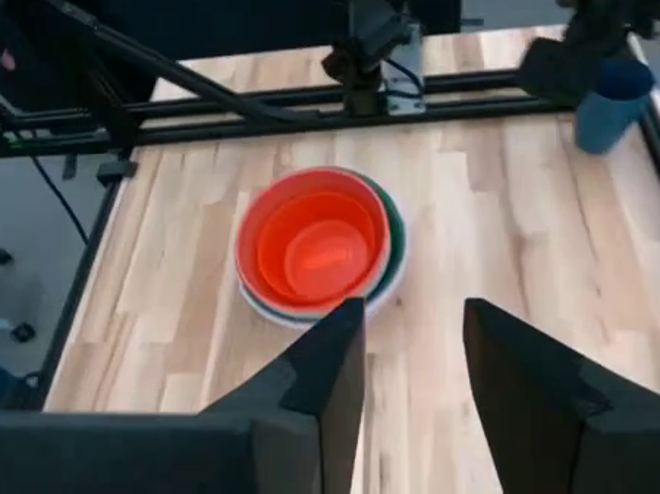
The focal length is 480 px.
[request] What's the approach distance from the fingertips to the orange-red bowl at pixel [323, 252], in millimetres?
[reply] Roughly 380mm
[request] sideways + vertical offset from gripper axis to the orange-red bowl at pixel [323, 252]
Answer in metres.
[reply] Left 0.061m / down 0.145m
